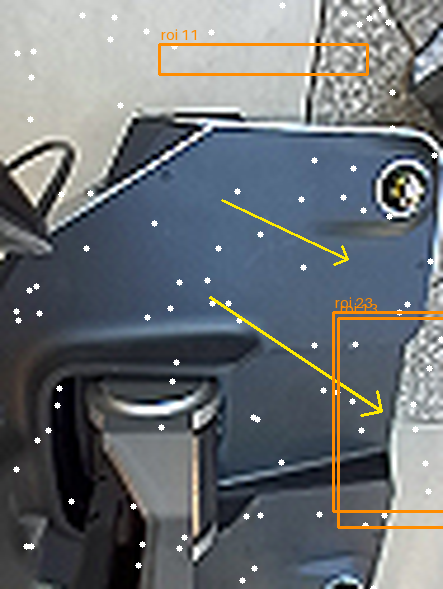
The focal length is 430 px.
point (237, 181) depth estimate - 41.3 cm
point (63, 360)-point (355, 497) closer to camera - point (63, 360)
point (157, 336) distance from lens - 42.5 cm
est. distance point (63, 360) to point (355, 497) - 42.7 cm
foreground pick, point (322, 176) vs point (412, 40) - point (322, 176)
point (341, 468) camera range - 57.3 cm
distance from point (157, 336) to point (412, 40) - 60.2 cm
